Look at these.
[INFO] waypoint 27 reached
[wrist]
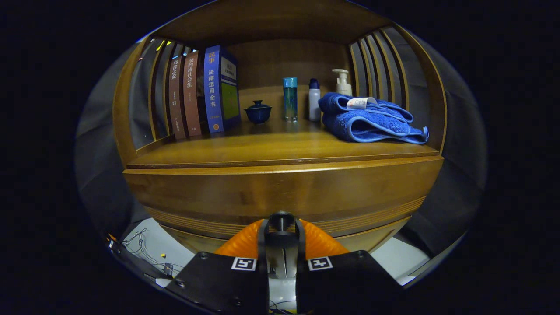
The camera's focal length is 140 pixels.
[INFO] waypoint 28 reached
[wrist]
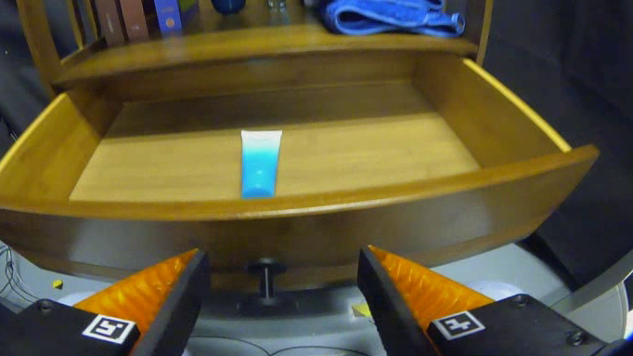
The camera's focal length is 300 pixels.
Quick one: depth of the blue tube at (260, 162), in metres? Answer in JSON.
{"answer_m": 0.340}
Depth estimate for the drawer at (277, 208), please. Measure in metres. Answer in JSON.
{"answer_m": 0.148}
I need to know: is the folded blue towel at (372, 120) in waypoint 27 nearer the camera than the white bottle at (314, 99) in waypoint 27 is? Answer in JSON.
{"answer": true}
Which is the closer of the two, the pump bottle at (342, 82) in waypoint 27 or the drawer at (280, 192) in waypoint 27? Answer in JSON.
{"answer": "drawer"}
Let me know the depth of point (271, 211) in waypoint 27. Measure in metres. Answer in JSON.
{"answer_m": 0.149}
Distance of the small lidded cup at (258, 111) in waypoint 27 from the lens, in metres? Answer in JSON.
{"answer_m": 0.341}
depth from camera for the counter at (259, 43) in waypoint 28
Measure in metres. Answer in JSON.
{"answer_m": 0.322}
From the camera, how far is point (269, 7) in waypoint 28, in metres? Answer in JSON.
{"answer_m": 0.488}
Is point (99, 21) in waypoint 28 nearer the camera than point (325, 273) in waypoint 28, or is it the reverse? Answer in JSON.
{"answer": "point (325, 273) in waypoint 28"}
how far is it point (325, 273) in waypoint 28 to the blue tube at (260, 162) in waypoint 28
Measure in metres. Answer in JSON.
{"answer_m": 0.183}
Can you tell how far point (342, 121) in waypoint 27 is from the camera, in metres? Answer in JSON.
{"answer_m": 0.173}
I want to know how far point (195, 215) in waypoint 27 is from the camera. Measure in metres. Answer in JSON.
{"answer_m": 0.155}
